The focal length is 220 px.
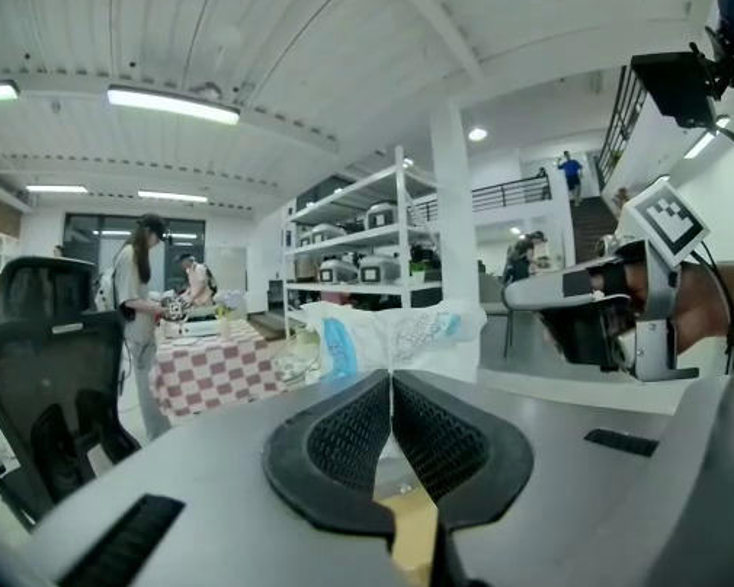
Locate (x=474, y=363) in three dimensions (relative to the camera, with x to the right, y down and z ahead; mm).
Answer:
(889, 615, 1718)

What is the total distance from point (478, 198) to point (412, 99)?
5.98m

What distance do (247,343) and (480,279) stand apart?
1.84 meters

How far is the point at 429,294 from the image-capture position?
206.3 centimetres

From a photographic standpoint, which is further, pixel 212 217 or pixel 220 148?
pixel 212 217

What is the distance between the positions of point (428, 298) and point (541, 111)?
636.5cm

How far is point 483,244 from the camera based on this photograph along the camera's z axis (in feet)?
21.81

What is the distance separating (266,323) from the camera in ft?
14.95

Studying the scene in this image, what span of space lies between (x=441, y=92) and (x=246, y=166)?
3.08 meters

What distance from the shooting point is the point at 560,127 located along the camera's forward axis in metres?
3.78

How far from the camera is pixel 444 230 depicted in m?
1.66

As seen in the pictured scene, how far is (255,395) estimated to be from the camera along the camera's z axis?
4.065 feet

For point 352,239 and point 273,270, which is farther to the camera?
point 273,270

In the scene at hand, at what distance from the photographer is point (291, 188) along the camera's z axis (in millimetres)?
3780

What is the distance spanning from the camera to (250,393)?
4.011 ft

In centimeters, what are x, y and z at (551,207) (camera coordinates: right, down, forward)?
(538.4, -239.4, 484.4)

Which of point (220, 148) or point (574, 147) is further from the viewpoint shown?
point (574, 147)

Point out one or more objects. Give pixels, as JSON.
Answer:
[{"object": "bag", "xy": [387, 336]}]
